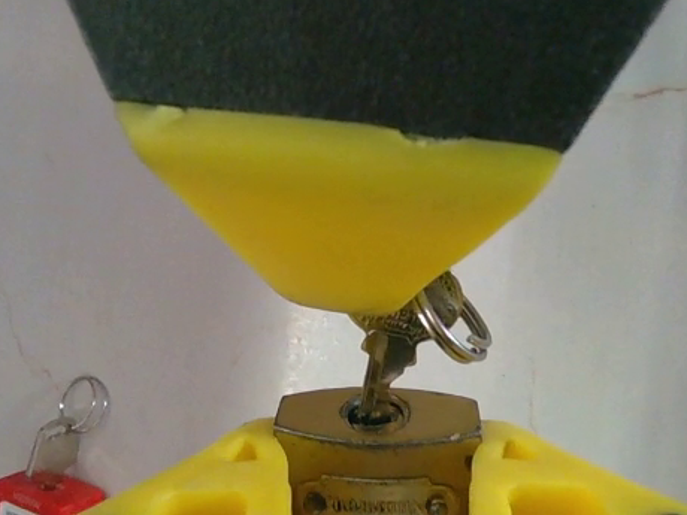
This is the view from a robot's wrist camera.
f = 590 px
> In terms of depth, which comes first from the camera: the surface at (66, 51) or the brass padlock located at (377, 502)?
The brass padlock located at (377, 502).
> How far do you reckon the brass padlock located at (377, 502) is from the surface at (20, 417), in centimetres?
Close to 24.0 centimetres.
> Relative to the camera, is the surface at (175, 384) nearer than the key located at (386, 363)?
No
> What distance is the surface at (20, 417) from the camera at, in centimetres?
Maybe 26.7 centimetres.
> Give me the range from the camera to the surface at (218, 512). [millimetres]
Roughly 74 millimetres.
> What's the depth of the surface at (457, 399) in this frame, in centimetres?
It's roughly 8.9 centimetres from the lens.
